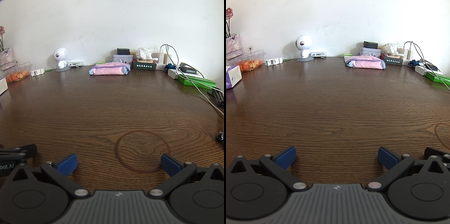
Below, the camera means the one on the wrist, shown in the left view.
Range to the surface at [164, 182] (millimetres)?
approximately 59 millimetres
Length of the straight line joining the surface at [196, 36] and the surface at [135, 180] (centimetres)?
approximately 76.2 centimetres
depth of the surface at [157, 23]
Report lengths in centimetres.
approximately 52.4 centimetres
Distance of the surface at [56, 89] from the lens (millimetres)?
approximately 385 millimetres
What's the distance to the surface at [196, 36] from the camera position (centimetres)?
approximately 50.2 centimetres
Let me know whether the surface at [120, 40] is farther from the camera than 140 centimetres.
no
